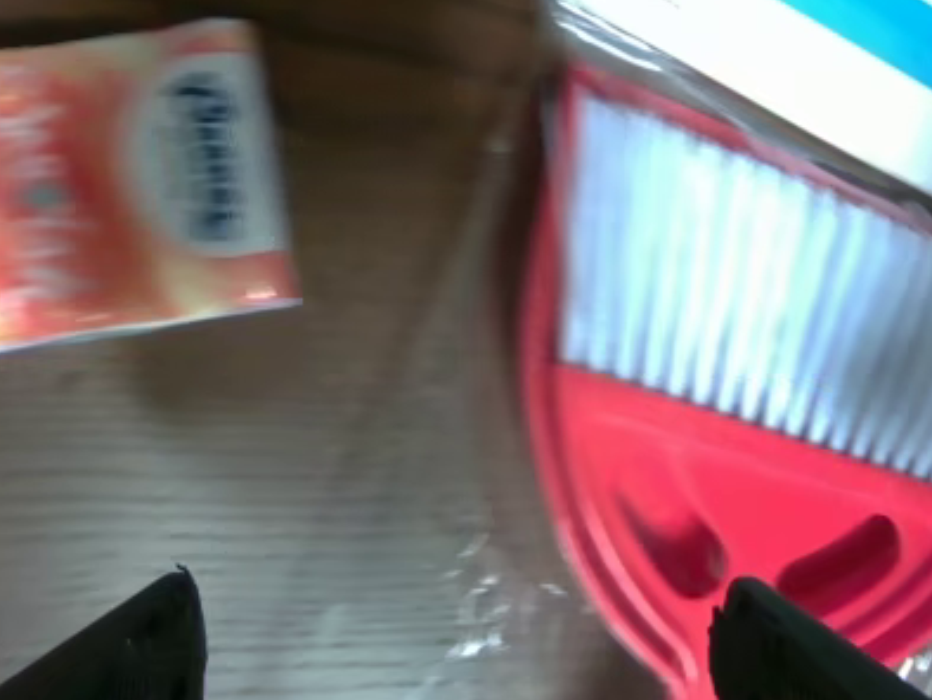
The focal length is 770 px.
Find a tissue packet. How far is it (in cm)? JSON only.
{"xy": [41, 190], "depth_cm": 13.1}
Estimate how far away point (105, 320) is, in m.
0.136
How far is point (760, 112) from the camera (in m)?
0.194
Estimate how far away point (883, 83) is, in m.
0.200
